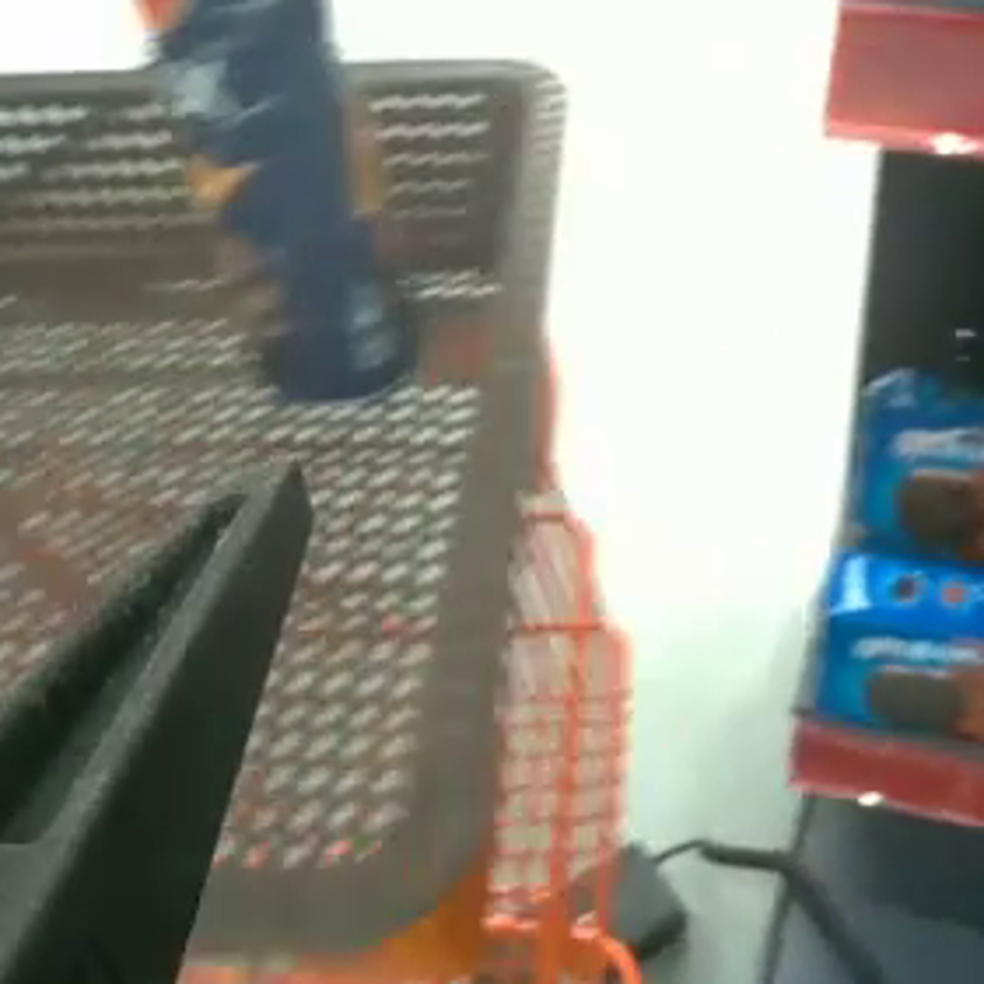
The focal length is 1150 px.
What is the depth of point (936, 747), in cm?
61.4
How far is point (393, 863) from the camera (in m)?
0.23
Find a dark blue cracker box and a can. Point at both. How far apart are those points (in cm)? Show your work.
Dark blue cracker box: at (961, 646), depth ≈ 56.1 cm
Can: at (267, 127), depth ≈ 33.2 cm
Gap in the image plane ≈ 31.0 cm
Depth gap = 56.1 - 33.2 = 22.9 cm
Straight-line distance = sqrt(gap in the image plane^2 + depth gap^2) = sqrt(31.0^2 + 22.9^2) = 38.5 cm
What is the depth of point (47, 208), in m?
0.47
